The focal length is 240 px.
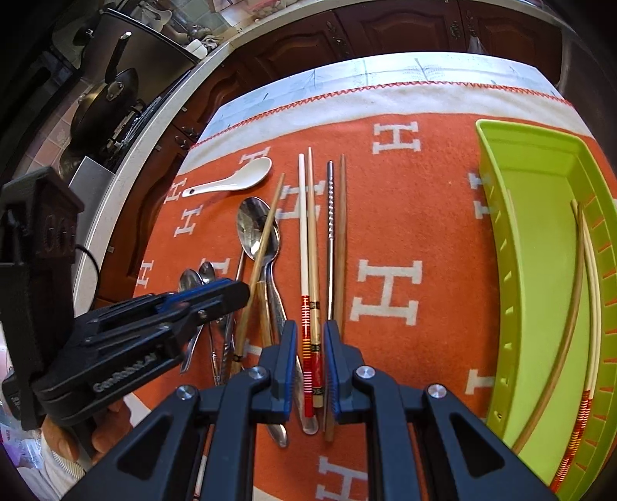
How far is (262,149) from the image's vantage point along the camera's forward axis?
26.9cm

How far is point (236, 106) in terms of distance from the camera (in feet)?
1.26

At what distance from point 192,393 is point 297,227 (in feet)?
0.53

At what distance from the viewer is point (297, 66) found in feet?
1.88

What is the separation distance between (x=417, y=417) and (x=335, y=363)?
0.04 meters

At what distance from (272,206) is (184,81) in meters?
0.57

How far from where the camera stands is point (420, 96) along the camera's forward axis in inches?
7.75

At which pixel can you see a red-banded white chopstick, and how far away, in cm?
[304,269], 18.2 cm

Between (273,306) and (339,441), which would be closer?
(339,441)

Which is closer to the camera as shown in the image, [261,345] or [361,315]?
[361,315]

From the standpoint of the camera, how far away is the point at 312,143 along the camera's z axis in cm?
23.5

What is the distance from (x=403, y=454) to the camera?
42 millimetres

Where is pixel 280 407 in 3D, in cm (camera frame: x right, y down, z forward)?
(-1.0, 4.8, 6.9)

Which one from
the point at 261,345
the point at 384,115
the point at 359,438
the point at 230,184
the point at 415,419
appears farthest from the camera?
the point at 230,184

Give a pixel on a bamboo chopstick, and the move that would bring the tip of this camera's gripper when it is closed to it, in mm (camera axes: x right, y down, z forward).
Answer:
(313, 246), offset (2, -51, 56)

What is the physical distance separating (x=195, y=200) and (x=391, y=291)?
28.2 centimetres

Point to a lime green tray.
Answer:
(540, 269)

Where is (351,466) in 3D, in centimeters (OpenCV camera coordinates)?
(2.9, 14.1, 11.9)

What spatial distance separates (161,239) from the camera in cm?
31.1

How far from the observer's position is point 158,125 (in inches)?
14.24
